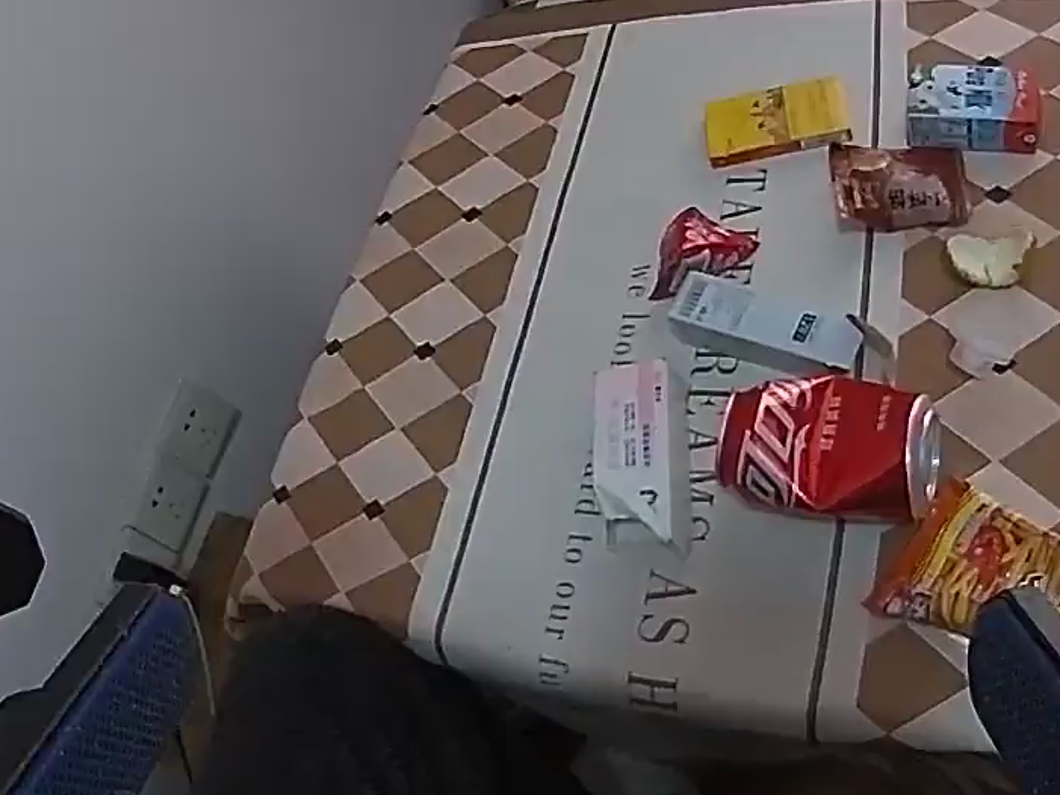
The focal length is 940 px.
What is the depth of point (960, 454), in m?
0.483
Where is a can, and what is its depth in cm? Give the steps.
Location: (800, 442)
Edge pixels: (719, 436), (941, 453)
Span in pixels = sqrt((941 - 719)**2 + (453 - 436)**2) = 223 px
Physical span ~ 11.5 cm
Distance = focal length * physical span / span in pixels = 940 * 11.5 / 223 = 48.5 cm
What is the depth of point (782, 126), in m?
0.637
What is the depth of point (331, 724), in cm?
47.4
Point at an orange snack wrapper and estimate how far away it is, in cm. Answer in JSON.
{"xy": [968, 550], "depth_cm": 44.2}
